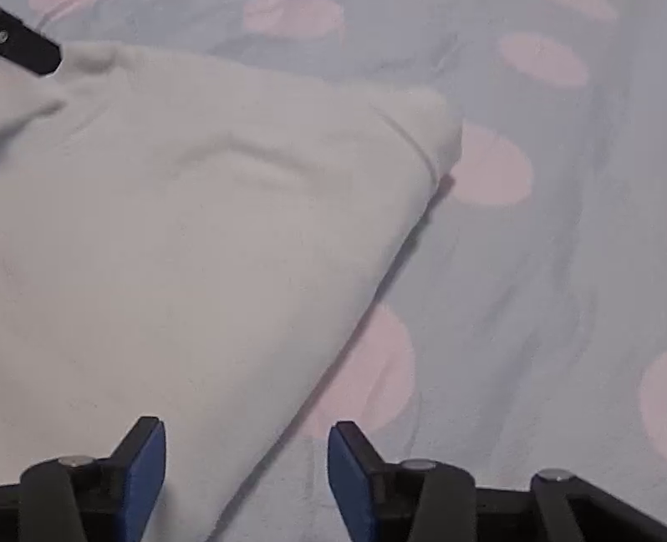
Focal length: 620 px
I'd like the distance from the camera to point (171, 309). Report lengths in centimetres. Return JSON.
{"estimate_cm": 22.6}
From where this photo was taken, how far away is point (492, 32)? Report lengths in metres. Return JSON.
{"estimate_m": 0.446}
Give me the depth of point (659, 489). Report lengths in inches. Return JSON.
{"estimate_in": 9.3}
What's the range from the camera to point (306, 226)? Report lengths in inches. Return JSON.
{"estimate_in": 10.1}
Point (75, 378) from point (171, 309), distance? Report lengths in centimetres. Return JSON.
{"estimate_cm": 4.4}
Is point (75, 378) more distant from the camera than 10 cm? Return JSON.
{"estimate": true}
